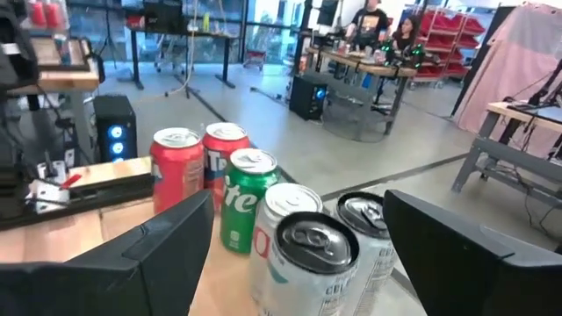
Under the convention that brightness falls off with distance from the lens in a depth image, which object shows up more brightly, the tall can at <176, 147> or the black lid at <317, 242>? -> the black lid
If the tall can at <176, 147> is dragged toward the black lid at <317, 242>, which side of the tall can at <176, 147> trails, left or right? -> left
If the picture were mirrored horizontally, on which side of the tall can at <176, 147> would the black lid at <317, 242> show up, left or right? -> left
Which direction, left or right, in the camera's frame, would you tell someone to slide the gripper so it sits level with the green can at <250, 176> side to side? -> left
